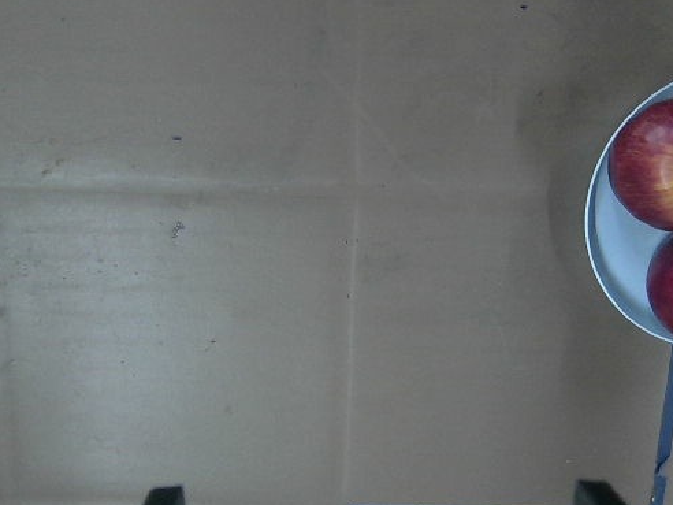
* **depth to the point at column 290, row 163 (mm):** 427
* **the point at column 207, row 335 observed depth (mm):** 447
* **the point at column 15, row 307 observed depth (mm):** 442
* **Euclidean distance the point at column 145, row 282 to the point at column 290, row 163 (mm):** 131
* **the point at column 320, row 108 depth from viewpoint (mm):** 421
* **the point at column 145, row 282 distance from viewpoint (mm):** 440
* **sensor-to-point at column 289, row 471 distance (mm):** 464
